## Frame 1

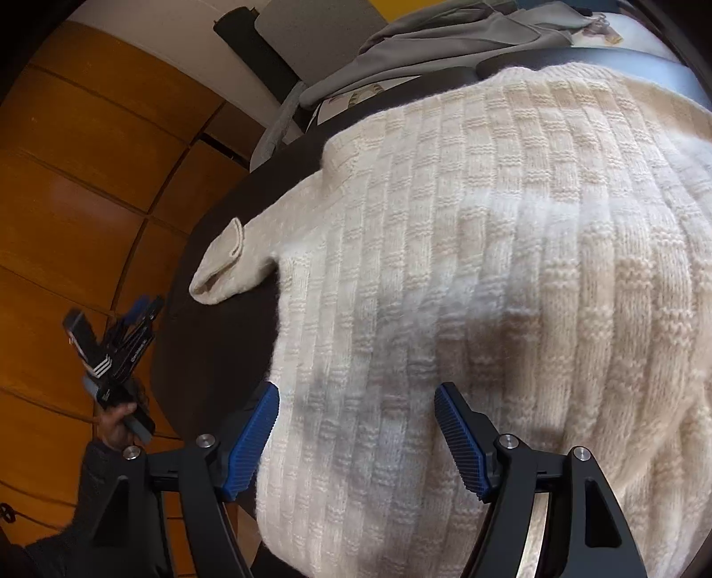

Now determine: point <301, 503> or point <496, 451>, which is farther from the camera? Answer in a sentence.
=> Point <301, 503> is farther.
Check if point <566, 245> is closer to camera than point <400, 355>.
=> Yes.
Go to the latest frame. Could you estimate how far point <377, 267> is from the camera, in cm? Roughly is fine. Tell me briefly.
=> Looks like 18 centimetres.
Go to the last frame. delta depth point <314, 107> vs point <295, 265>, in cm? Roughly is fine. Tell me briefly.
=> Looks like 41 centimetres.
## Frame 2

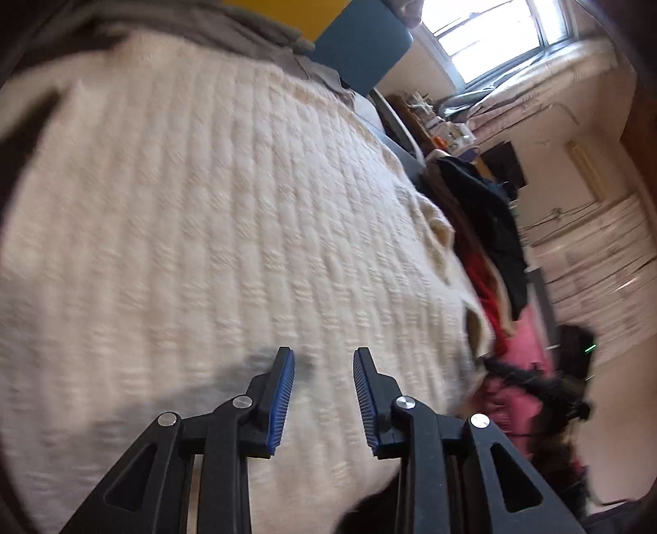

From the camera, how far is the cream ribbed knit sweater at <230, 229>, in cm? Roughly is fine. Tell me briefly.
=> Roughly 14 centimetres from the viewpoint.
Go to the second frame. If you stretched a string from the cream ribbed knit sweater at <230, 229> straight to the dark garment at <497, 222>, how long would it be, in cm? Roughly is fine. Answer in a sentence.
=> That's roughly 55 centimetres.
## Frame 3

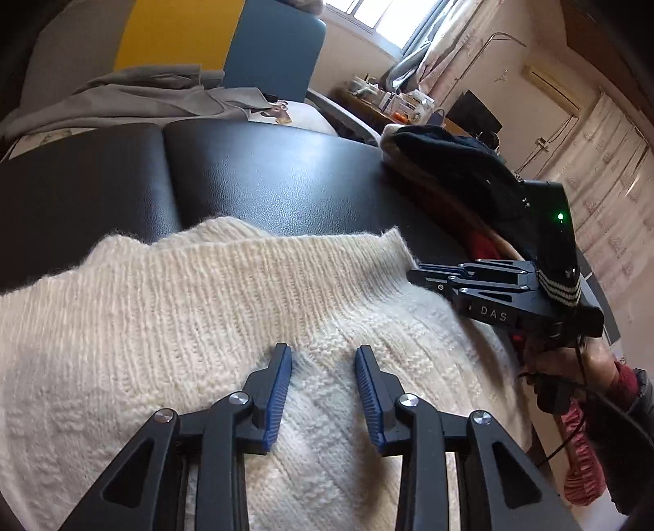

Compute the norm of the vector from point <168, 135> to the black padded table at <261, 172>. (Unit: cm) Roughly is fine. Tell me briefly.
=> About 15 centimetres, straight-line.
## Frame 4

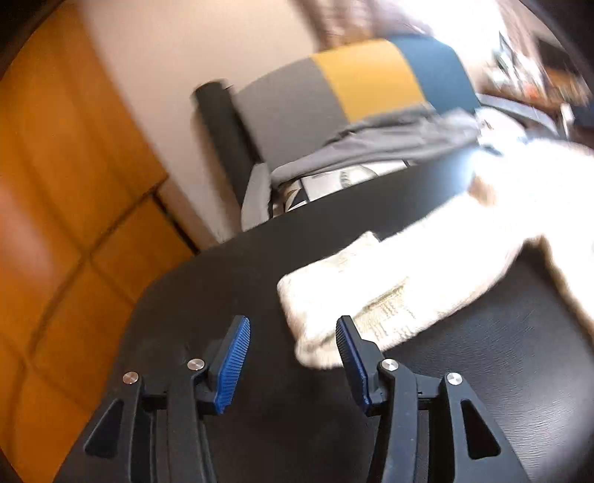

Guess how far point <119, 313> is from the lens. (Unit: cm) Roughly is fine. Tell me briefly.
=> 55 centimetres from the camera.
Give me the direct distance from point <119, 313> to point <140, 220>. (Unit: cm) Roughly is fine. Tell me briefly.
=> Close to 41 centimetres.
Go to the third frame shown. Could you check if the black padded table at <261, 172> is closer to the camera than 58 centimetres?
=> Yes.
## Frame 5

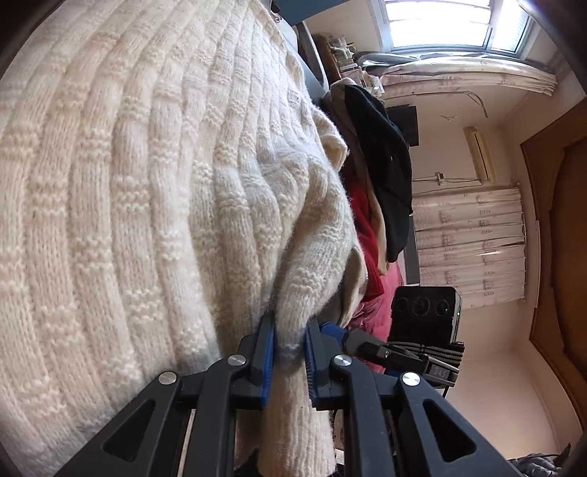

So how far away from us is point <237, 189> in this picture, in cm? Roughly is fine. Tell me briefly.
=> About 11 centimetres.
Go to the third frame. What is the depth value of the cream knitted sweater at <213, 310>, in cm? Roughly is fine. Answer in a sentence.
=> I'd estimate 12 centimetres.
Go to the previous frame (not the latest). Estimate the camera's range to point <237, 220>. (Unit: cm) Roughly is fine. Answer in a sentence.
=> The depth is 135 centimetres.
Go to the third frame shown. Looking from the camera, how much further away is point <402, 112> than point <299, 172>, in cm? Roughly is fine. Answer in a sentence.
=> Point <402, 112> is 81 centimetres farther back.
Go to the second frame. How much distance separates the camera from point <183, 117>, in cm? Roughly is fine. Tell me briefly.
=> Approximately 14 centimetres.
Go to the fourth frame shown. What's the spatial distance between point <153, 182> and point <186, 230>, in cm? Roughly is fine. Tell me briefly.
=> Just about 31 centimetres.
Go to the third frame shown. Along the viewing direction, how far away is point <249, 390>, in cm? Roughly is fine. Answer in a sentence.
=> It's 8 centimetres away.
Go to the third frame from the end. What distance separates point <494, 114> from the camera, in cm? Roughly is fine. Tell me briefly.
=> About 171 centimetres from the camera.
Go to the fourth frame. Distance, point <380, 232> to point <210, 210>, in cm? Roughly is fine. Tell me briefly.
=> ~124 centimetres
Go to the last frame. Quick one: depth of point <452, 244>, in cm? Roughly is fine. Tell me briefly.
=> Looks like 248 centimetres.
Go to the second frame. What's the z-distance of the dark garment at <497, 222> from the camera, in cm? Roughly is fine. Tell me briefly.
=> 45 centimetres or so.
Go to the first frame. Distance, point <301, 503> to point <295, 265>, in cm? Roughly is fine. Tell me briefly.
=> About 20 centimetres.
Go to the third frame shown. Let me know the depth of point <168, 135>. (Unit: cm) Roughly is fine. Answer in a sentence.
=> I'd estimate 24 centimetres.
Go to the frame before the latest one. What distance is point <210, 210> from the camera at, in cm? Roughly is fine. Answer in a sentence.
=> It's roughly 131 centimetres from the lens.
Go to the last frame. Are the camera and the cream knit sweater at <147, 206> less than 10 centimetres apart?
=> Yes.
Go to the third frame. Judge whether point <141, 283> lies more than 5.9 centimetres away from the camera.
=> Yes.
